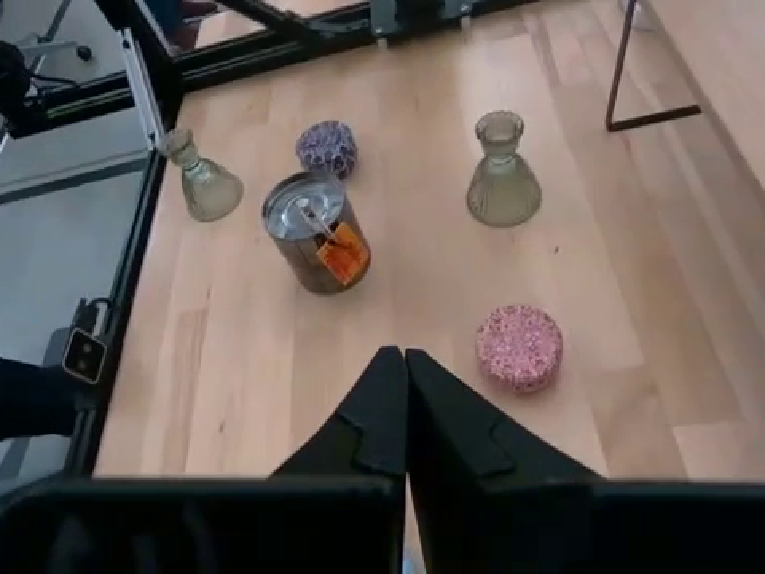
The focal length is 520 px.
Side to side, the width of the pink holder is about 59 mm.
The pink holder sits 374 mm from the camera.
